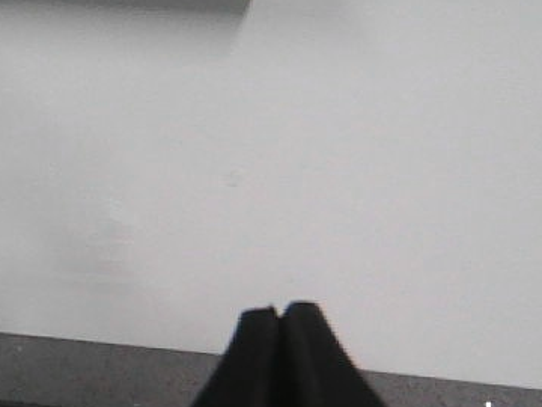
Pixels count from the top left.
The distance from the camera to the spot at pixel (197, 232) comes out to 0.563 metres.
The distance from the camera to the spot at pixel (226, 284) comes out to 0.572 metres.
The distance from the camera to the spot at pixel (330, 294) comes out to 0.563 metres.
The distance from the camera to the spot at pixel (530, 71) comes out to 0.498 metres.
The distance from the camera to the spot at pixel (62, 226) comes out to 0.578 metres.
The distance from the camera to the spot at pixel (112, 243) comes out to 0.576 metres.
